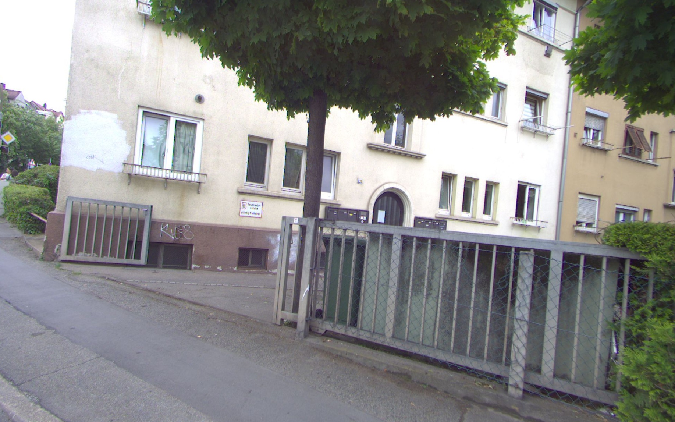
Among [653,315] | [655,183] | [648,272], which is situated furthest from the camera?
[655,183]

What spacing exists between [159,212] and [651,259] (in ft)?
24.3

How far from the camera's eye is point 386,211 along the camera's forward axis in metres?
9.79

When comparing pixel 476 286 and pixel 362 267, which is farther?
pixel 362 267

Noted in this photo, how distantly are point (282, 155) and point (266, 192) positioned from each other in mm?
903

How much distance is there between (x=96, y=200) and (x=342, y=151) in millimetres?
5245

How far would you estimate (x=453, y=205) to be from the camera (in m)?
10.6

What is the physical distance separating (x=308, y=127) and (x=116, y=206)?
4.65 meters

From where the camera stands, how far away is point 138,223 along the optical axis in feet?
22.8

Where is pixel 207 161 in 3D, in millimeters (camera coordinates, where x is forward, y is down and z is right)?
(7599, -996, -2720)

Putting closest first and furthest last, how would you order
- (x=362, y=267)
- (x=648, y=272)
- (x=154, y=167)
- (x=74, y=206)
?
1. (x=648, y=272)
2. (x=362, y=267)
3. (x=74, y=206)
4. (x=154, y=167)

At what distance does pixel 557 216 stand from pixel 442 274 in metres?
11.3

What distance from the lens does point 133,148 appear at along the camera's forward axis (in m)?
7.02

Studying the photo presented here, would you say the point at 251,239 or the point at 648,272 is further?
the point at 251,239

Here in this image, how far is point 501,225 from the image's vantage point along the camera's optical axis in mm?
11338

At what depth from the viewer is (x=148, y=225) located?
693cm

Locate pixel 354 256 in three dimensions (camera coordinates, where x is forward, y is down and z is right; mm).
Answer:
(3947, 486, 182)

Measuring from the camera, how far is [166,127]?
735 cm

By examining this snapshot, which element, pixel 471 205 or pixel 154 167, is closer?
pixel 154 167

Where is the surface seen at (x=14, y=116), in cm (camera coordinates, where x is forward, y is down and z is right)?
(5356, -1334, -4762)

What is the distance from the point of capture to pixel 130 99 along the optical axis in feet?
23.0

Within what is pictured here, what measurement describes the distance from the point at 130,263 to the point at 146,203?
3.80ft

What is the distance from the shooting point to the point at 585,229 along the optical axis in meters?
13.0
